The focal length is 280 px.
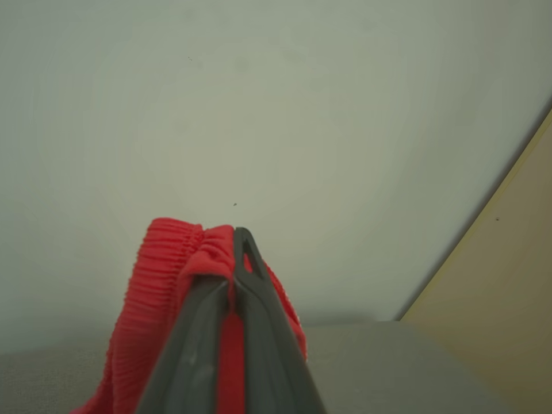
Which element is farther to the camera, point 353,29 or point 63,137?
point 353,29

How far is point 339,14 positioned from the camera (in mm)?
383

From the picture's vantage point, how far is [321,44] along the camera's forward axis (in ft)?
1.294

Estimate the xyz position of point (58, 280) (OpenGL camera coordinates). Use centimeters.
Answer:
(-34.3, -11.4, -38.5)

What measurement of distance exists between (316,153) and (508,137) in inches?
18.11

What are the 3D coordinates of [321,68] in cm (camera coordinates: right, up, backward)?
(6.3, 19.5, -41.1)

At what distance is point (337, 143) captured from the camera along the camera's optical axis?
18.99 inches

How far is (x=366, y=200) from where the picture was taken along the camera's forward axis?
0.566m

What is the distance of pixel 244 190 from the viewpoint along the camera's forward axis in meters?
0.457

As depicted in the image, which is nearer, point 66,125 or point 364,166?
point 66,125

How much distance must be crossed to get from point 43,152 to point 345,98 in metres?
0.427

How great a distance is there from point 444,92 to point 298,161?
28.3 centimetres

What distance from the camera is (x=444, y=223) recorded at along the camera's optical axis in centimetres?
69.7

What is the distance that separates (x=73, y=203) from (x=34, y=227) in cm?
6.5

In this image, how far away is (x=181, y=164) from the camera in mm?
397

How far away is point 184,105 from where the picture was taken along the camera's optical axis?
1.194ft

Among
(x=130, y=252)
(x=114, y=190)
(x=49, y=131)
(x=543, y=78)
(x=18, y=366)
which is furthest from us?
(x=543, y=78)

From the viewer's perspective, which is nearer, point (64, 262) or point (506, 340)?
point (64, 262)

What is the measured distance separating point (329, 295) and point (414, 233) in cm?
24.2

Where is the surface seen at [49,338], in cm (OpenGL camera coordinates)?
(-39.9, -23.1, -41.6)

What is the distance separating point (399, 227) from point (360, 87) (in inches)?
13.12

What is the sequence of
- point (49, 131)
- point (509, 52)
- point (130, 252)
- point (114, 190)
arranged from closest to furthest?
point (49, 131) → point (114, 190) → point (130, 252) → point (509, 52)

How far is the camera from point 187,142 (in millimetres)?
388
